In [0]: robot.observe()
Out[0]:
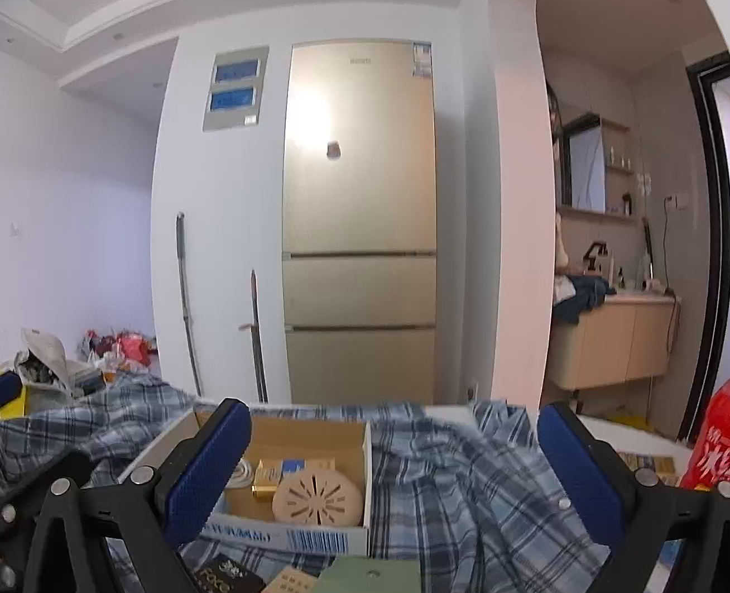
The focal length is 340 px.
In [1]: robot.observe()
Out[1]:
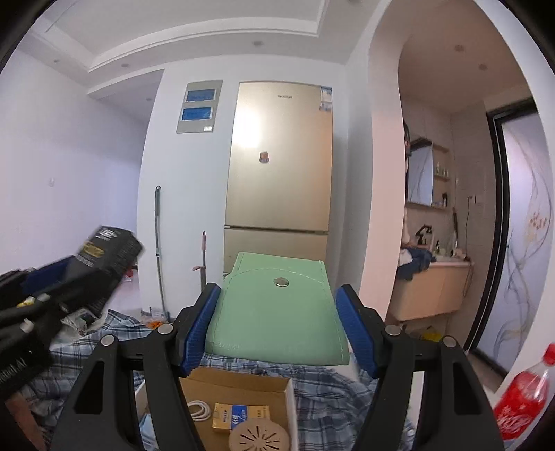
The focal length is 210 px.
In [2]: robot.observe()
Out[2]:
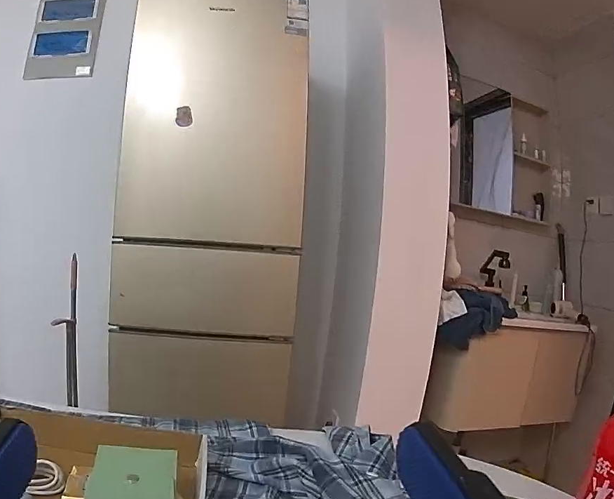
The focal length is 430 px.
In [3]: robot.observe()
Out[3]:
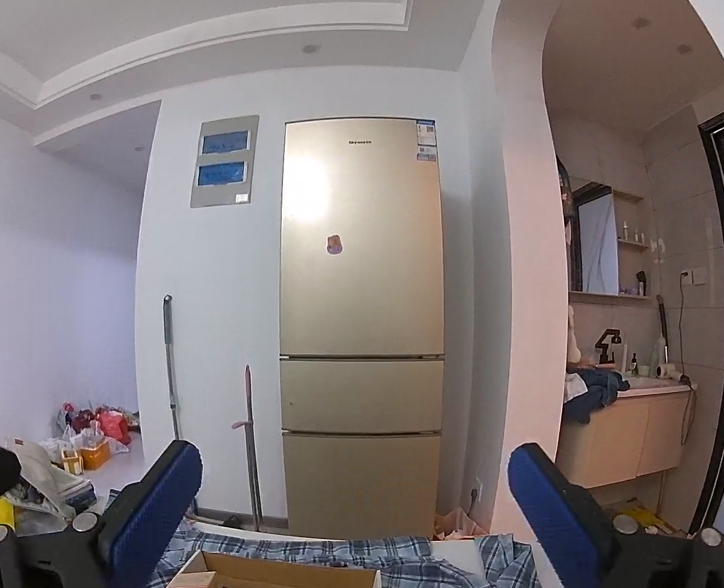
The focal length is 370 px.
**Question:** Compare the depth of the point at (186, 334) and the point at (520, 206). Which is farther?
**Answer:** point at (186, 334)

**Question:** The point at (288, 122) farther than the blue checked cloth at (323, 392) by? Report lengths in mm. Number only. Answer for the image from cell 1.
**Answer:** 698

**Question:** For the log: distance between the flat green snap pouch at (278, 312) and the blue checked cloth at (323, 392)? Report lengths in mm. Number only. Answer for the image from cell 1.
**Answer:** 326

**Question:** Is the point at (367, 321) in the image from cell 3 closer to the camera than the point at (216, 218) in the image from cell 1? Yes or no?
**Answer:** yes

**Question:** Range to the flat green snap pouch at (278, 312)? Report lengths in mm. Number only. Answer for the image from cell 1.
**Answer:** 109

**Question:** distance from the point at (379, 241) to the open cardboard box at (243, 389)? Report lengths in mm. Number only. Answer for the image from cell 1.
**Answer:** 1083

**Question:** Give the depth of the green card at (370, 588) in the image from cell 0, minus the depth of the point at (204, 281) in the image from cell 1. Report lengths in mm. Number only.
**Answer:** -1103

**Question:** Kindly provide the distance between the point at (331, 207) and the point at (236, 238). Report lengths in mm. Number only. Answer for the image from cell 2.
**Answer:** 690

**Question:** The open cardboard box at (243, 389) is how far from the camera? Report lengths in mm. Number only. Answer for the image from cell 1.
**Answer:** 309

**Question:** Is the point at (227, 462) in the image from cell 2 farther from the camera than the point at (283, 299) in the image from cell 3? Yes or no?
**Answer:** no

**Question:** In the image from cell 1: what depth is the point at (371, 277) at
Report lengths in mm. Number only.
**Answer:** 1159

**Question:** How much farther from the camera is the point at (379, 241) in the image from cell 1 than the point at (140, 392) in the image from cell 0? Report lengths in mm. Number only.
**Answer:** 675

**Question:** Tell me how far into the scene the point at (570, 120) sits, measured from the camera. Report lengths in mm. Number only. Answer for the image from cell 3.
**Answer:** 1728

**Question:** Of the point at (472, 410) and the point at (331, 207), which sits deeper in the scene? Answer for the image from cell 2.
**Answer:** point at (331, 207)

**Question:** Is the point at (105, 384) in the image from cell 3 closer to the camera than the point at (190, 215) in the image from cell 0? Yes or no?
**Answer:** no

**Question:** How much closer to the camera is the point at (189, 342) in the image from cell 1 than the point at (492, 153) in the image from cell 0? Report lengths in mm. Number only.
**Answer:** 1159

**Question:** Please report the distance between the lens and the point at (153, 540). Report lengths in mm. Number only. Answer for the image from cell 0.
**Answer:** 45

